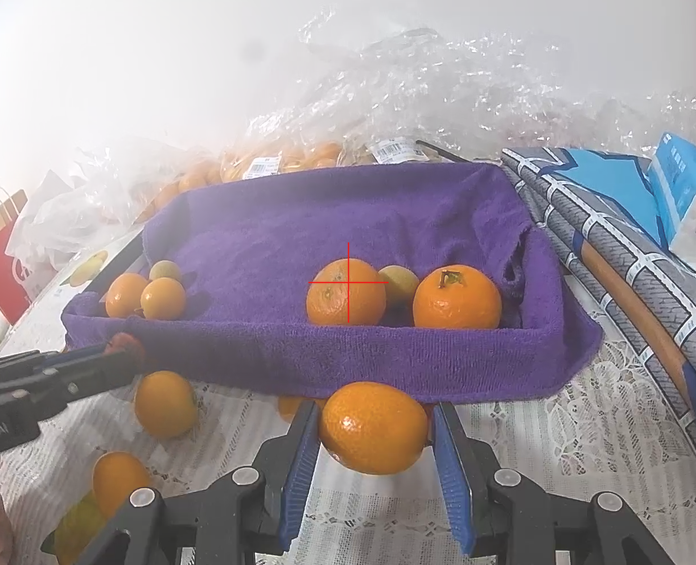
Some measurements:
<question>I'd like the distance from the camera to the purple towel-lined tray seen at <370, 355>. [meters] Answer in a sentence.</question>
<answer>Relative to the camera, the purple towel-lined tray seen at <370, 355> sits at a depth of 0.141 metres.</answer>
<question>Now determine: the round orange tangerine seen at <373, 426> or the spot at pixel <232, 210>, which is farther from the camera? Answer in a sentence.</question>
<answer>Out of the round orange tangerine seen at <373, 426> and the spot at pixel <232, 210>, the one further from the camera is the spot at pixel <232, 210>.</answer>
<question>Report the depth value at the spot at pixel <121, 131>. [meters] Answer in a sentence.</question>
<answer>The depth of the spot at pixel <121, 131> is 0.509 metres.</answer>
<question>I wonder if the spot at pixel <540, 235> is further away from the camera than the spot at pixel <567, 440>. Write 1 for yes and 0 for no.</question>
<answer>1</answer>
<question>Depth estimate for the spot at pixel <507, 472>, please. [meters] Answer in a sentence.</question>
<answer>The spot at pixel <507, 472> lies at roughly 0.071 metres from the camera.</answer>
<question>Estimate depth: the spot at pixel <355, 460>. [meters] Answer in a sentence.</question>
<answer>The z-distance from the camera to the spot at pixel <355, 460> is 0.099 metres.</answer>
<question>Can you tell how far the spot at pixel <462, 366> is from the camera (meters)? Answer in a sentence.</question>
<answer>From the lens, the spot at pixel <462, 366> is about 0.133 metres away.</answer>
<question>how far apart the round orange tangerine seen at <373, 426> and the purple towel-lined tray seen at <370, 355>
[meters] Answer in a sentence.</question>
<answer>A string stretched from the round orange tangerine seen at <373, 426> to the purple towel-lined tray seen at <370, 355> would measure 0.044 metres.</answer>
